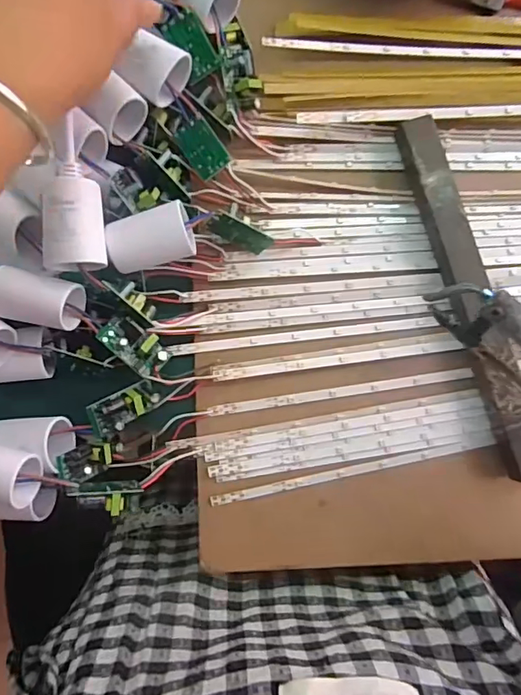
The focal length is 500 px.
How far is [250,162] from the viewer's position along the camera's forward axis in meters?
0.31

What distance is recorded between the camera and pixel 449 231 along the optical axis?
0.30 metres

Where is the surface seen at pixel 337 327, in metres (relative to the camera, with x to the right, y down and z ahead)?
(0.046, -0.012, 0.305)

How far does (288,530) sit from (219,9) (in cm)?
30.3

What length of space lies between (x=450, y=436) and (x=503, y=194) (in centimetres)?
15.4

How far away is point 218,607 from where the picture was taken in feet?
0.93

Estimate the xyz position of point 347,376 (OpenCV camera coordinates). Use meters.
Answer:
(0.052, 0.017, 0.303)

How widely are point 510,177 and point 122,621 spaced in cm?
34.4

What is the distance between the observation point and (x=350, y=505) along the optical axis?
297 millimetres

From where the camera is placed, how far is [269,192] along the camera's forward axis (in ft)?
1.02

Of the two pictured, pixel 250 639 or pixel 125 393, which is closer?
pixel 250 639

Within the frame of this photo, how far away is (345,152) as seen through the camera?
0.32 meters

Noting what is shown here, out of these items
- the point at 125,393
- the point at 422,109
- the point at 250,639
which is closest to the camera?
the point at 250,639

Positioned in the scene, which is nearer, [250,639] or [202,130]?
[250,639]

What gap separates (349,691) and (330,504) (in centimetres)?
10.6

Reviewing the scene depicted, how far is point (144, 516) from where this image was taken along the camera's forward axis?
0.36 m

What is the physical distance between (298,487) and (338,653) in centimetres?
8.7

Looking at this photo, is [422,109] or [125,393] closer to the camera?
[125,393]

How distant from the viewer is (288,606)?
0.28 metres

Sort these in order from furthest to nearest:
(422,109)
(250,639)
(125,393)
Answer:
(422,109) → (125,393) → (250,639)

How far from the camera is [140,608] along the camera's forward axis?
27.4 centimetres

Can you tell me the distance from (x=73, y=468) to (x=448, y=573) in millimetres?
233

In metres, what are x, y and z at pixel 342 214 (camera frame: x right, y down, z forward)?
(0.050, -0.083, 0.312)
